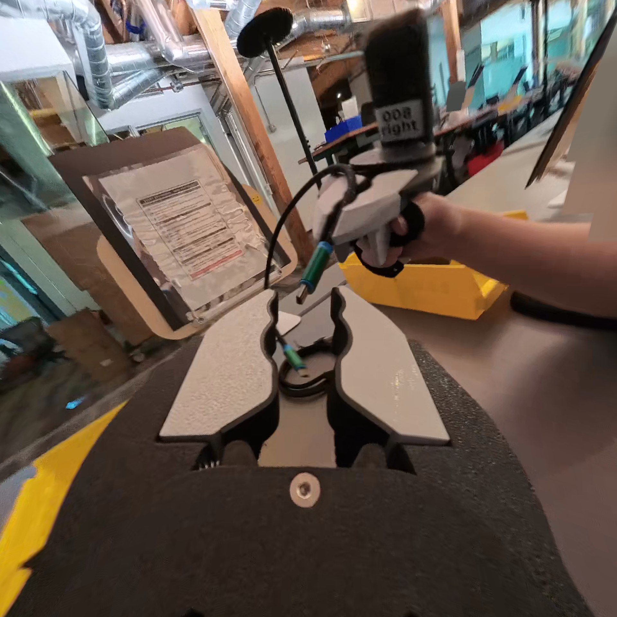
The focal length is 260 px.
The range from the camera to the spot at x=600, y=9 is 383 cm.
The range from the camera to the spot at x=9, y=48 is 178 cm.
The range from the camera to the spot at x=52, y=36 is 189 cm.
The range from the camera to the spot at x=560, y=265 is 27 cm.
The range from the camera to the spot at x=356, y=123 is 227 cm.
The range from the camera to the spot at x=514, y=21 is 425 cm.
